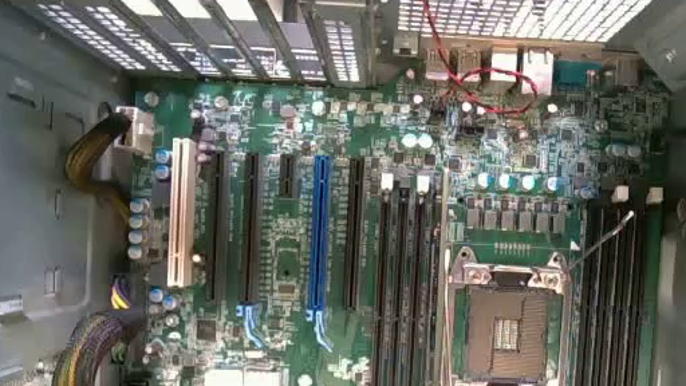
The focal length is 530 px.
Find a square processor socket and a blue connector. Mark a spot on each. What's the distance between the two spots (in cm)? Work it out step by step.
Square processor socket: pixel (504, 331), depth ≈ 31.9 cm
Blue connector: pixel (318, 235), depth ≈ 31.2 cm
Difference across the image ≈ 12.6 cm
Depth difference = 31.9 - 31.2 = 0.7 cm
Straight-line distance = √(difference across the image² + depth difference²) = √(12.6² + 0.7²) = 12.6 cm
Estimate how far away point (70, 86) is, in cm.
26.2
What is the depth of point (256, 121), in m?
0.31
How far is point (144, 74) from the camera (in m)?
0.30
